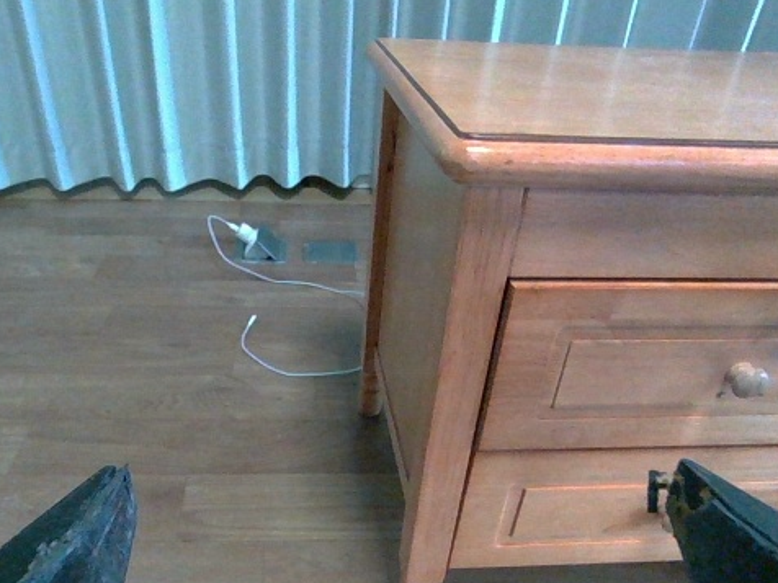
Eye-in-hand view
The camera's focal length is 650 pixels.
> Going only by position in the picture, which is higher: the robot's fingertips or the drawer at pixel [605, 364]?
the drawer at pixel [605, 364]
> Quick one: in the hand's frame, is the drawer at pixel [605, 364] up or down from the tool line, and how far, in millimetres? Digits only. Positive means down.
169
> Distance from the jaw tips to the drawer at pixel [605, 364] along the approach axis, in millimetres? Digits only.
331
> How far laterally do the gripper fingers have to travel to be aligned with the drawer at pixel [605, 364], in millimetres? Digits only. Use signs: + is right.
195
